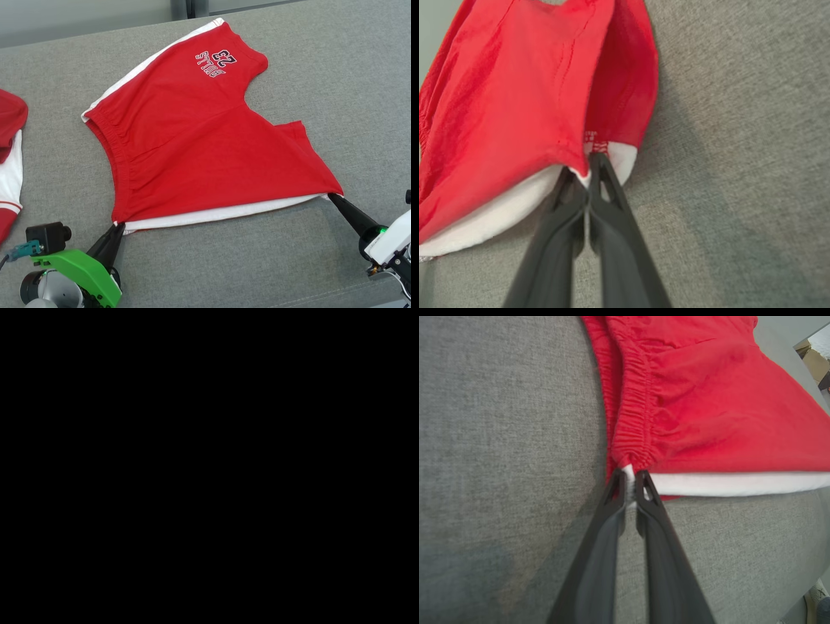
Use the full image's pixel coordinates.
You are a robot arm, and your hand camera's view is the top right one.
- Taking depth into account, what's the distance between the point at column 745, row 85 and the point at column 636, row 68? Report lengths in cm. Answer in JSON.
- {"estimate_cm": 4.1}
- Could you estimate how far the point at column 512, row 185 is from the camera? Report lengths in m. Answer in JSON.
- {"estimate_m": 0.161}
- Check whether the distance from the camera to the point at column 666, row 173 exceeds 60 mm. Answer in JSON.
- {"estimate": true}
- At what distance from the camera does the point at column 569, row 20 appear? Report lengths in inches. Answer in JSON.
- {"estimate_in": 5.9}
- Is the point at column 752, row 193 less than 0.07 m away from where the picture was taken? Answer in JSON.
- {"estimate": false}
